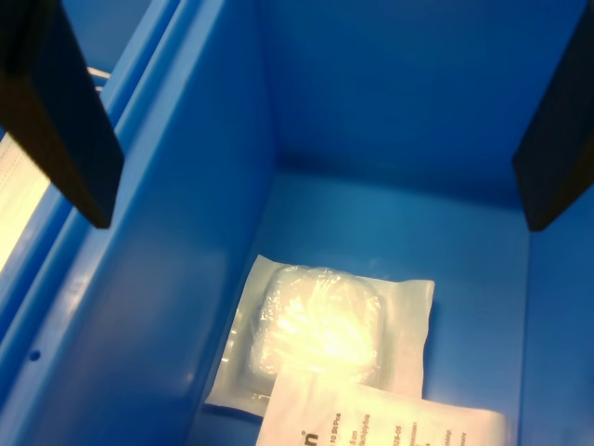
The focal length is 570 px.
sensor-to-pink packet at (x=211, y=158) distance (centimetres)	no pink packet in view
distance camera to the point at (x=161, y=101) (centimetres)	18.2
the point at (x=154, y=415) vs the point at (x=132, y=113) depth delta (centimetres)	3.3
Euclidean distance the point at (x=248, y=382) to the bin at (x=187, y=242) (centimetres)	7.7
